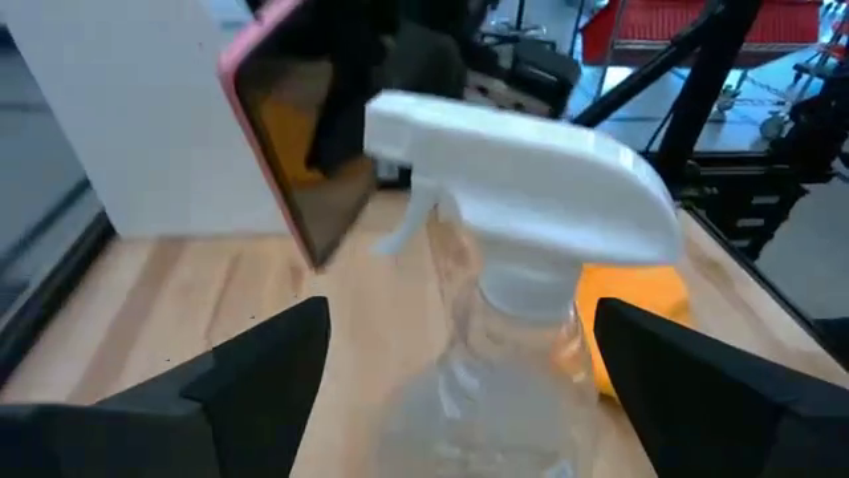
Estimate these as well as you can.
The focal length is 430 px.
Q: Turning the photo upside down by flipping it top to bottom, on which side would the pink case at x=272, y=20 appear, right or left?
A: left
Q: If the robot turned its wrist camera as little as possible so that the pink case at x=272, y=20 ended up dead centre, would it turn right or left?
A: left
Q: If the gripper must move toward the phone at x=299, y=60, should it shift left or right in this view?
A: left
